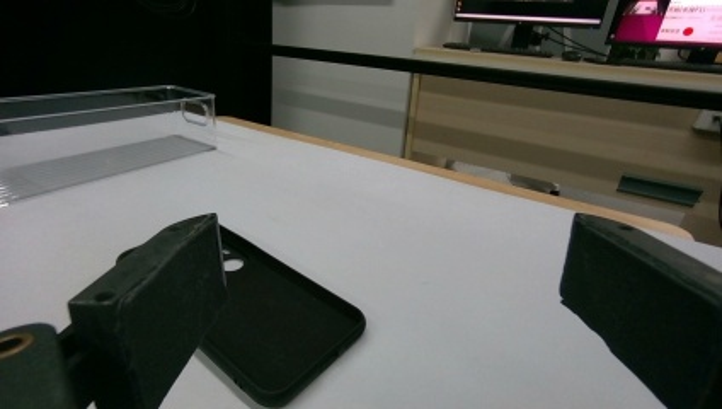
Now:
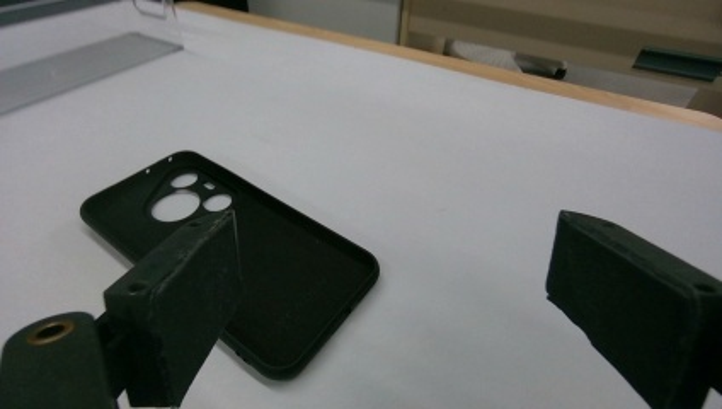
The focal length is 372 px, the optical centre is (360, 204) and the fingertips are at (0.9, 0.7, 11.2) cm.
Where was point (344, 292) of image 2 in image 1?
[334, 340]
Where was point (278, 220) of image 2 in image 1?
[281, 281]
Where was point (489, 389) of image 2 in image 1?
out of view
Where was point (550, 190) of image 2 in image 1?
[533, 274]
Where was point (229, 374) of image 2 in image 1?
[224, 401]
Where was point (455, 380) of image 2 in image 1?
out of view
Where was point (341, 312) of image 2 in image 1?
[328, 355]
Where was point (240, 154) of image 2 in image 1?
[254, 228]
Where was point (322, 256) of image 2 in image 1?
[316, 311]
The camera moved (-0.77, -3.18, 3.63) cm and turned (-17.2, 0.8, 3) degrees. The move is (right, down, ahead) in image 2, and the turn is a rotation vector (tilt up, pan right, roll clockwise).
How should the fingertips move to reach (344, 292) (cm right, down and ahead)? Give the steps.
Match in image 1: (334, 340)
Lens distortion: small
With the camera's turn undone = (334, 340) rotated by (17.2, -0.8, -3) degrees = (334, 224)
Shift in y = 224 - 292 = -68 px
Pixels from centre = 224 - 204 = 20 px
Depth = (focal length * move down - pixels from centre * move ahead) / shift = (372 * (-3.18) - 20 * 3.63) / (-68) = (-1182.96 - 72.6) / (-68) = -1255.56 / (-68) = 18.5 cm
Right of the camera = (x - centre x) * depth / focal length = (344 - 360) * 18.5 / 372 = -0.8 cm
Down from the camera = (y - centre y) * depth / focal length = (292 - 204) * 18.5 / 372 = 4.4 cm
From the fingertips = (right, down, depth) - fingertips = (-0.8, 4.4, 18.5) - (0.9, 0.7, 11.2) = (-1.7, 3.7, 7.3) cm
If I closed now, would that point be between the fingertips? no
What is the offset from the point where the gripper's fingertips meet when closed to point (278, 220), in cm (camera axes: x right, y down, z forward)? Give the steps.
Match in image 1: (281, 281)
Lens distortion: small
With the camera's turn undone = (281, 281) rotated by (17.2, -0.8, -3) degrees = (278, 172)
Shift in y = 172 - 220 = -48 px
Pixels from centre = 172 - 204 = -32 px
Depth = (focal length * move down - pixels from centre * move ahead) / shift = (372 * (-3.18) - (-32) * 3.63) / (-48) = (-1182.96 - (-116.16)) / (-48) = -1066.8 / (-48) = 22.2 cm
Right of the camera = (x - centre x) * depth / focal length = (278 - 360) * 22.2 / 372 = -4.9 cm
Down from the camera = (y - centre y) * depth / focal length = (220 - 204) * 22.2 / 372 = 1.0 cm
From the fingertips = (right, down, depth) - fingertips = (-4.9, 1.0, 22.2) - (0.9, 0.7, 11.2) = (-5.8, 0.3, 11.0) cm
If I closed now, would that point be between the fingertips? no
